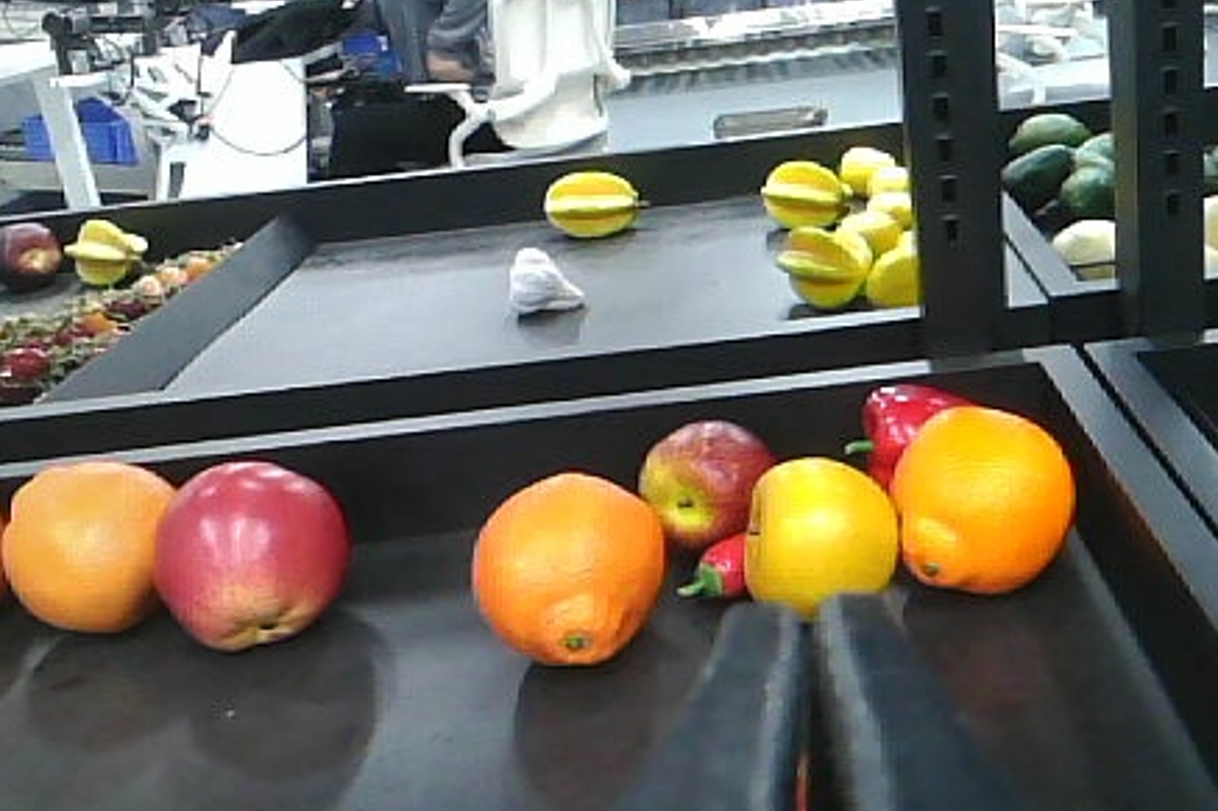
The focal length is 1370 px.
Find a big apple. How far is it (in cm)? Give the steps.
Pixel: (252, 544)
Edge pixels: (253, 461), (253, 645)
Span in pixels = 645 - 461 = 184 px
Physical span ≈ 9.5 cm
Depth = focal length · physical span / span in pixels = 1370 · 9.5 / 184 = 70.7 cm
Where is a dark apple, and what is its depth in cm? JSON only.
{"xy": [703, 469], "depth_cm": 74.8}
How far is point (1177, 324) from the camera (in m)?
0.851
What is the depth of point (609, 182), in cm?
150.2
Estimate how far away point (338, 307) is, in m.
1.341
